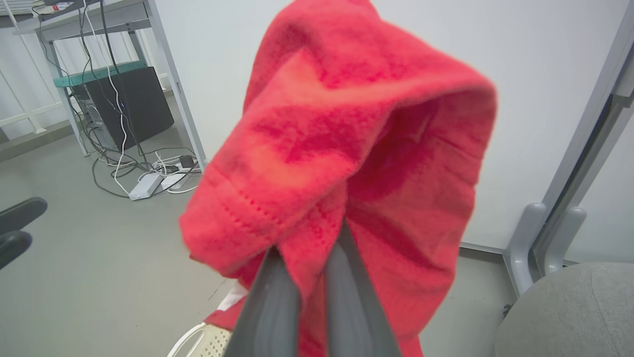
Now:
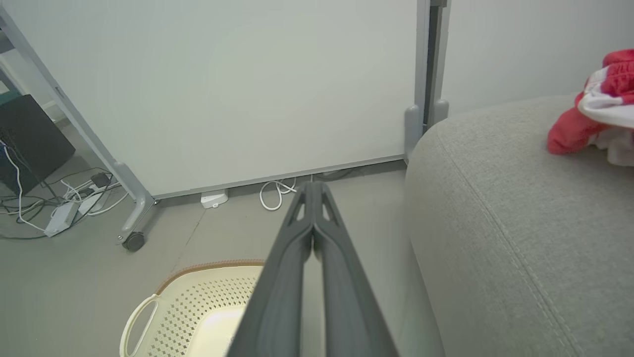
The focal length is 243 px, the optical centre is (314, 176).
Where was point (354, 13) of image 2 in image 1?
[506, 89]
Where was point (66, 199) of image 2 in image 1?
[154, 169]
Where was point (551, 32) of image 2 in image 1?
out of view
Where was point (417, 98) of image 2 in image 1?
[547, 197]
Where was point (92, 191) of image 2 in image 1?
[177, 169]
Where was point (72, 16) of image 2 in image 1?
[212, 25]
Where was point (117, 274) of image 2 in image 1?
[174, 264]
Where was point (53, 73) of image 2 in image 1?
[180, 70]
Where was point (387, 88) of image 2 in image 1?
[513, 176]
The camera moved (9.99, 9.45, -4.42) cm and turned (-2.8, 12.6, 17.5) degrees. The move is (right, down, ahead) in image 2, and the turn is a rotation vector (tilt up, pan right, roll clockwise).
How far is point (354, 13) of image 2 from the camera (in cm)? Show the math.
In image 1: (506, 89)
Lens distortion: too large to triangulate
Depth ≈ 54.0 cm
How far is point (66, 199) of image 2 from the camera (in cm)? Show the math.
In image 1: (154, 169)
Lens distortion: too large to triangulate
Depth ≈ 114.0 cm
